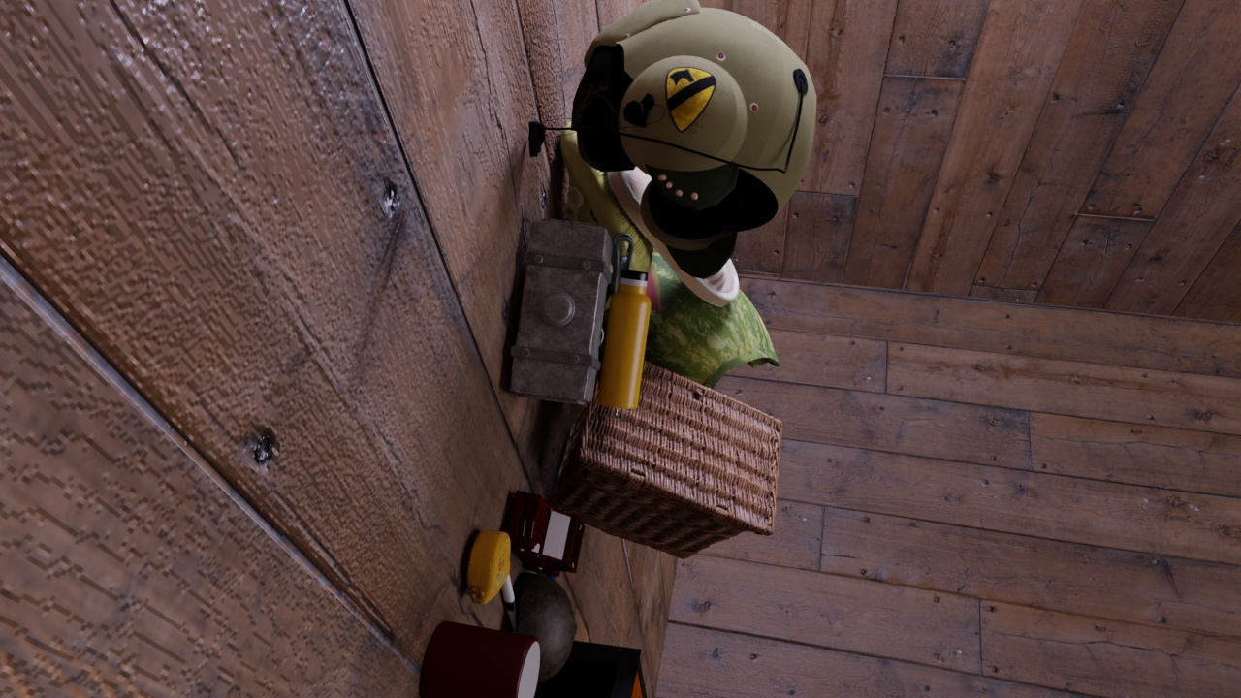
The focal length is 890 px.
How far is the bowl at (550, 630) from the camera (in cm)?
100.6
